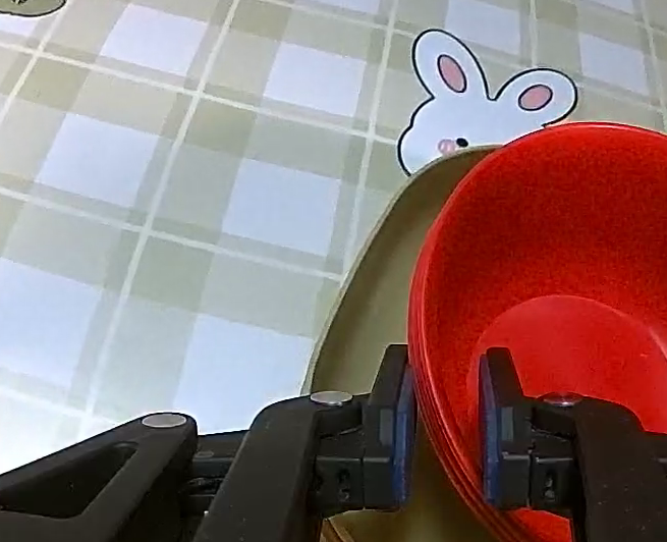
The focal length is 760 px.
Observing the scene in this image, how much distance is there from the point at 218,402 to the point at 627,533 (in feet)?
0.486

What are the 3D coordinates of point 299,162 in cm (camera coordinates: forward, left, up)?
(25.0, 1.1, 3.5)

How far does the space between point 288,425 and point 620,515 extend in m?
0.045

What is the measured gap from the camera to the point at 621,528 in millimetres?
70

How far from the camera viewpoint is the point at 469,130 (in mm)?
272

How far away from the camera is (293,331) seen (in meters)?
0.219

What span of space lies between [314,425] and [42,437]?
0.386ft

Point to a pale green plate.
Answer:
(380, 268)

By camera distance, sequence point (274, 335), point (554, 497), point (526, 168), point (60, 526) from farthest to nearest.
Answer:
point (274, 335) → point (526, 168) → point (554, 497) → point (60, 526)

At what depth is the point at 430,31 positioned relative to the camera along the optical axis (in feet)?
0.974

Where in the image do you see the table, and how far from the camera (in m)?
(101, 127), 0.242 m

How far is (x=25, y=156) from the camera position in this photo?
231mm

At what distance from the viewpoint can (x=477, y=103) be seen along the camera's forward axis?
0.918ft

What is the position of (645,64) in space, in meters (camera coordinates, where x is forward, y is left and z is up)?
(0.316, -0.139, 0.092)

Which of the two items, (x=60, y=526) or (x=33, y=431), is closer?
(x=60, y=526)

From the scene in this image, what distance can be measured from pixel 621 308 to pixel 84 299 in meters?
0.152

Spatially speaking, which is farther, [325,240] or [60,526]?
[325,240]

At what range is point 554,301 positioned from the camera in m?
0.203

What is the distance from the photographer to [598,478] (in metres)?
0.082
